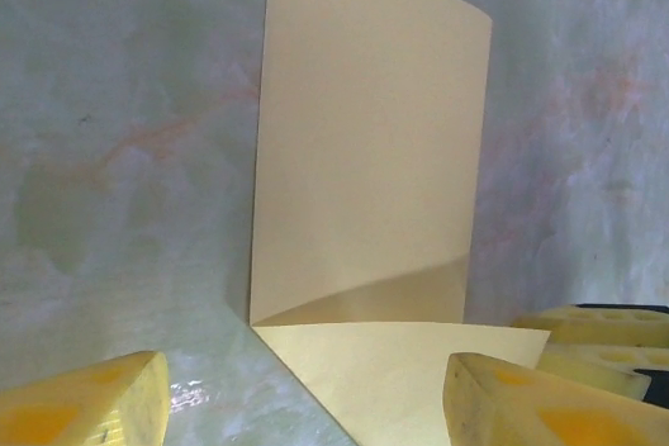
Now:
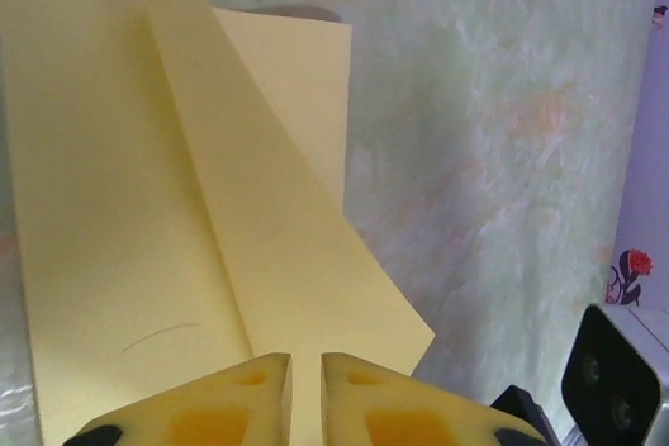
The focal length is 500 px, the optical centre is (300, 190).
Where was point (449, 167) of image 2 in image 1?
[535, 110]
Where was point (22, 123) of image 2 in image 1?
[193, 20]
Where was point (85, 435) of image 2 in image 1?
on the gripper
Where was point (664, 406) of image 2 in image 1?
out of view
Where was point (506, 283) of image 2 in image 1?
[595, 239]
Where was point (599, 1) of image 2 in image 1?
out of view
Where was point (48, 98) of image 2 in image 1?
[212, 0]
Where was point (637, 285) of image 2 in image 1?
out of view
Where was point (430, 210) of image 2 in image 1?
[520, 151]
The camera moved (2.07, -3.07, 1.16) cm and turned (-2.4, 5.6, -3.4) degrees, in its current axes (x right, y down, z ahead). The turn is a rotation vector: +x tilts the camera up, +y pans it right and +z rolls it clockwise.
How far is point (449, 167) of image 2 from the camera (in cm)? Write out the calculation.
Match in image 1: (535, 110)
Lens distortion: small
With the camera's turn undone = (535, 110) rotated by (2.4, -5.6, 3.4) degrees = (484, 104)
Parallax in y = 104 - 167 = -63 px
Pixels from centre = 104 - 190 = -86 px
Depth = (focal length * move down - pixels from centre * move ahead) / parallax = (500 * (-3.07) - (-86) * 1.16) / (-63) = (-1535 - (-99.76)) / (-63) = -1435.24 / (-63) = 22.8 cm
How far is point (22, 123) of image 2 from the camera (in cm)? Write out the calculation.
Match in image 1: (193, 20)
Lens distortion: small
With the camera's turn undone = (193, 20) rotated by (2.4, -5.6, 3.4) degrees = (150, -16)
Parallax in y = -16 - 123 = -139 px
Pixels from centre = -16 - 190 = -206 px
Depth = (focal length * move down - pixels from centre * move ahead) / parallax = (500 * (-3.07) - (-206) * 1.16) / (-139) = (-1535 - (-238.96)) / (-139) = -1296.04 / (-139) = 9.3 cm
